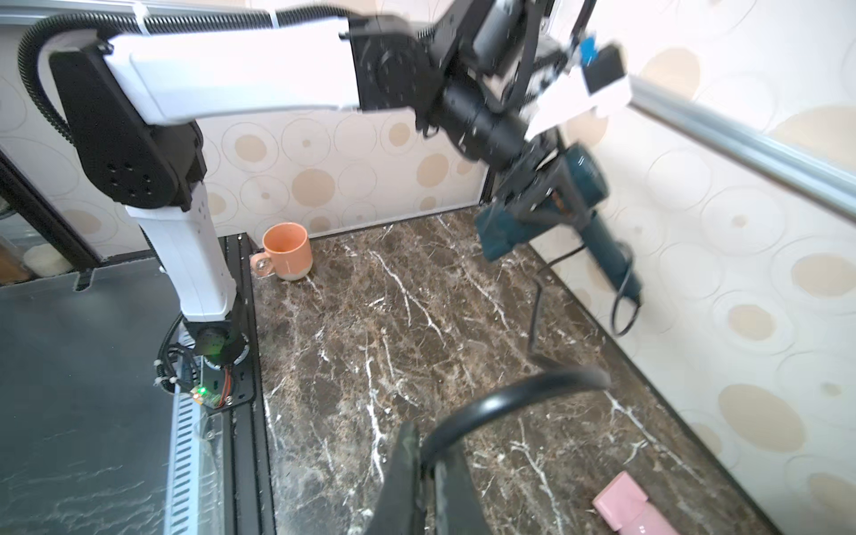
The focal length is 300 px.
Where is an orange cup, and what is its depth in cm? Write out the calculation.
Pixel: (286, 257)
Opposite edges: (278, 276), (287, 222)
Size in pixels = sqrt((287 - 278)^2 + (276 - 222)^2) = 55 px
Physical size: about 11.4 cm
Depth = focal length * physical size / size in pixels = 300 * 11.4 / 55 = 62.2 cm
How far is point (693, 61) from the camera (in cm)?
48.5
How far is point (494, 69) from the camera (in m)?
0.27
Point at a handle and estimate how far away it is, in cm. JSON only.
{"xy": [260, 261], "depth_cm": 61.6}
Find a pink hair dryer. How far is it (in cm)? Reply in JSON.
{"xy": [622, 504], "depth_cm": 44.6}
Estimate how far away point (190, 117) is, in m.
0.24
